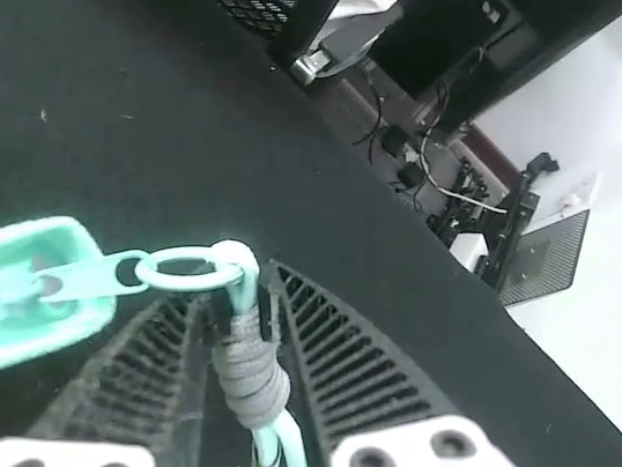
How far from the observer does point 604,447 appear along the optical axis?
1.503ft

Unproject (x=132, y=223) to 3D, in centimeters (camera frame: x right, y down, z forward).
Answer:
(-11.3, -0.6, 33.0)

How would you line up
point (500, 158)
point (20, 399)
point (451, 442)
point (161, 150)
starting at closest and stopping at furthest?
point (451, 442)
point (20, 399)
point (161, 150)
point (500, 158)

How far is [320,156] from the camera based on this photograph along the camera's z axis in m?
0.429

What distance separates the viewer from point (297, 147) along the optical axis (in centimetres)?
42.1

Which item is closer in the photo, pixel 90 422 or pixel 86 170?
pixel 90 422

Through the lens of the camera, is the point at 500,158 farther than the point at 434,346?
Yes

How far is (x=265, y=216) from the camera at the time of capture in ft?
1.251

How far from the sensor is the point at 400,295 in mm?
415

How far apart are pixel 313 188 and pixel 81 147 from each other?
0.171 m

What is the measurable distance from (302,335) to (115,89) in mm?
309

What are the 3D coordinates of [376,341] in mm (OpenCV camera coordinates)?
(13, 21, 105)

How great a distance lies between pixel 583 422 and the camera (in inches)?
18.02

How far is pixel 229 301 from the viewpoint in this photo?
13.1cm

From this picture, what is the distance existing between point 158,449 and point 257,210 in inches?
11.96

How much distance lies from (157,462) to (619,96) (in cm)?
163.5

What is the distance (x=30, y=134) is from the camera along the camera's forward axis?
319 millimetres

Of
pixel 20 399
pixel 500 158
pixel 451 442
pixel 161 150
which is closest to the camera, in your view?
pixel 451 442

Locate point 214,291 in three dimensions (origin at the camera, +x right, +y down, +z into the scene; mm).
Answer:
(-24, 14, 129)

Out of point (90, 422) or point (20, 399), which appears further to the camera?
point (20, 399)

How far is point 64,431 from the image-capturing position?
83 millimetres

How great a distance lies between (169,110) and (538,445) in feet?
1.250

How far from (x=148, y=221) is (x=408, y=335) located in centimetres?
20.9
